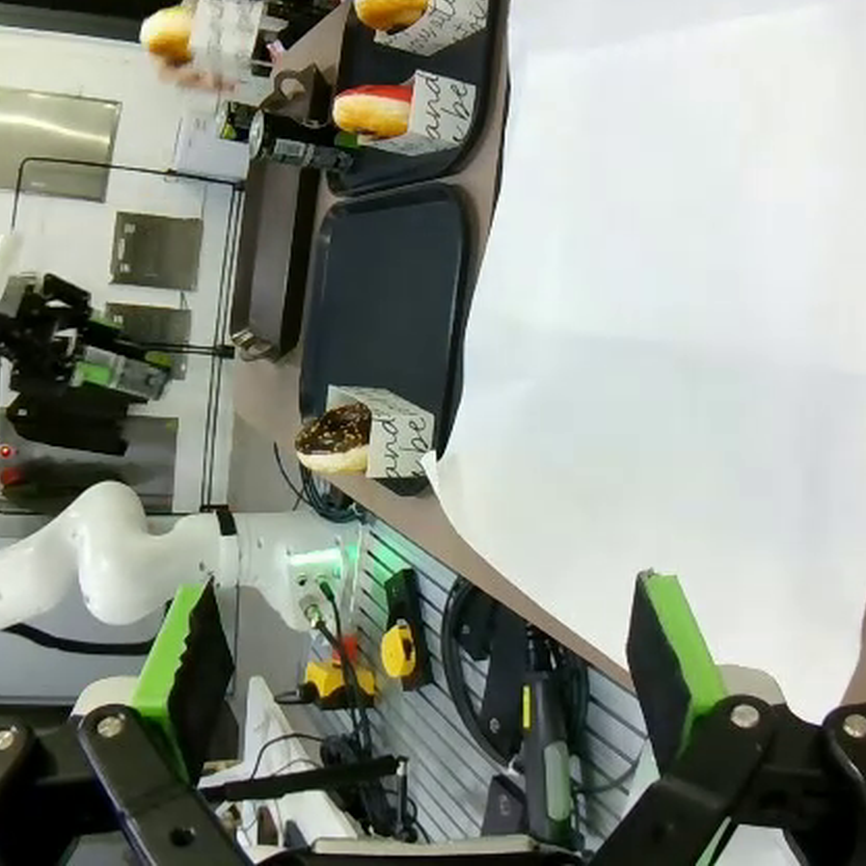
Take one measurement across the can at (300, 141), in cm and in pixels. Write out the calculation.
Actual size ≈ 11.6 cm
Endpoints: (249, 134), (354, 150)
Size in the image = √((354 − 249)² + (150 − 134)²) = 106 px
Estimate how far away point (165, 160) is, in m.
3.595
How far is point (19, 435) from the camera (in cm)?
347.4
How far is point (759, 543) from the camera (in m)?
0.303
